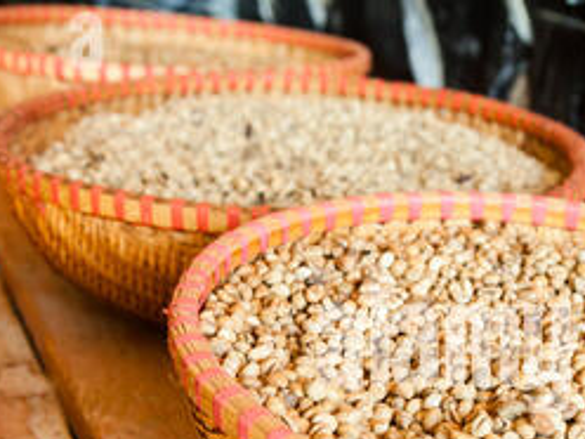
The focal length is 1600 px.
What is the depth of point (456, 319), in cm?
88.6
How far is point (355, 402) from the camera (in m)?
0.819
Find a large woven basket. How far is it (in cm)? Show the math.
Position in the image: (175, 227)
Edges: (20, 208), (581, 138)
Size in pixels = √((581 - 20)² + (208 - 138)²) = 565 px
True size ≈ 35.3 cm
Depth = focal length × true size / size in pixels = 1600 × 35.3 / 565 = 100.0 cm
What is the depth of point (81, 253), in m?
1.003
